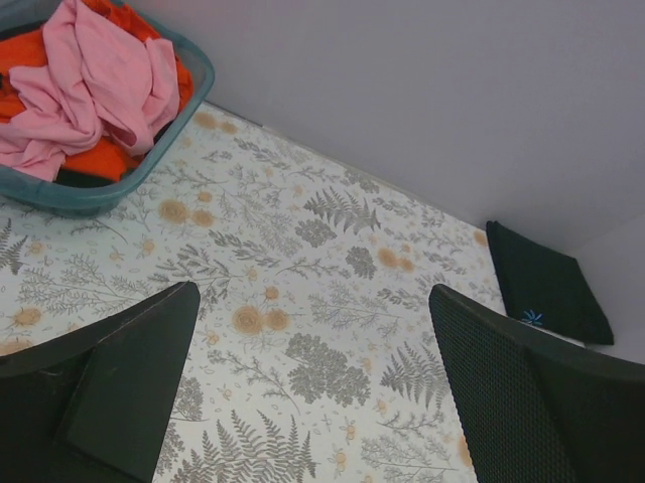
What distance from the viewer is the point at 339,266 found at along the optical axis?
2.046ft

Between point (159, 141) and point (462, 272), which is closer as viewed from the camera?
point (159, 141)

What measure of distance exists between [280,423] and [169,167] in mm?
381

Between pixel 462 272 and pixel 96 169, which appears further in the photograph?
pixel 462 272

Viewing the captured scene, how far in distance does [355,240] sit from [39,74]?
0.485 m

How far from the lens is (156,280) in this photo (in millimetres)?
476

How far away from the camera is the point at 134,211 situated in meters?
0.510

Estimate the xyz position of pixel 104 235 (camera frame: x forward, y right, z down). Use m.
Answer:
(0.474, -0.254, -0.011)

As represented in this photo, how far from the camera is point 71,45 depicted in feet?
1.583

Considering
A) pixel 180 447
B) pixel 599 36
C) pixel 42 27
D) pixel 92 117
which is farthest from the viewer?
pixel 599 36

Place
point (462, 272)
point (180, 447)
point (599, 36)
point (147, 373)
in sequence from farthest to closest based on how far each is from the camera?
point (462, 272) > point (599, 36) > point (180, 447) > point (147, 373)

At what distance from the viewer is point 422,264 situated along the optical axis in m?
0.721

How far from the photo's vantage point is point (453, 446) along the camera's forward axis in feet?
1.787

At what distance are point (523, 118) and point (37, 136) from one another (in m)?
0.721

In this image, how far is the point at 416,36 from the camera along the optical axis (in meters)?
0.590

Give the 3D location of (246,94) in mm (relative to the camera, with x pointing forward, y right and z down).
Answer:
(691, -120, -265)

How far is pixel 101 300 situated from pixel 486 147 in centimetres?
68.1

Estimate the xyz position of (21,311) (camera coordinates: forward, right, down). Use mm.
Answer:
(394, -296, 67)

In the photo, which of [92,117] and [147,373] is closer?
[147,373]

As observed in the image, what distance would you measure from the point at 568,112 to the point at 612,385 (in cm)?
76.2

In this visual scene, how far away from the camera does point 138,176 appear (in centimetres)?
44.2

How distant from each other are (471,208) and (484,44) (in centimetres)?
36.7

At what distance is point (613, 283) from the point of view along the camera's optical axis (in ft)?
2.801
